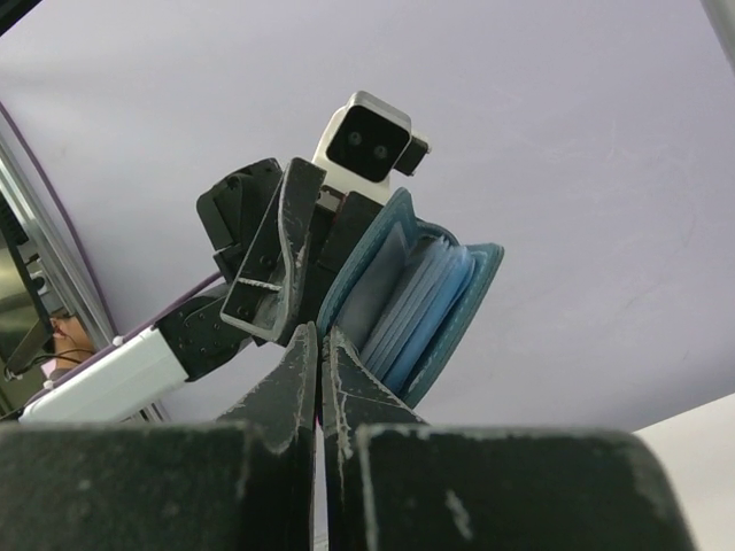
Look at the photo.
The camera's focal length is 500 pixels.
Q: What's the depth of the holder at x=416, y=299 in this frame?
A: 14.9 centimetres or so.
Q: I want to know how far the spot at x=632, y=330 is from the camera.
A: Depth: 68.4 centimetres.
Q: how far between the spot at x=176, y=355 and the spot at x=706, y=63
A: The distance is about 67.4 centimetres.
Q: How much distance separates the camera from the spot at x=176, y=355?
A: It's roughly 37.9 centimetres from the lens.
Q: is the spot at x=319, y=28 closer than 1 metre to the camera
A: yes
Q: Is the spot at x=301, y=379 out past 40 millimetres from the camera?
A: yes
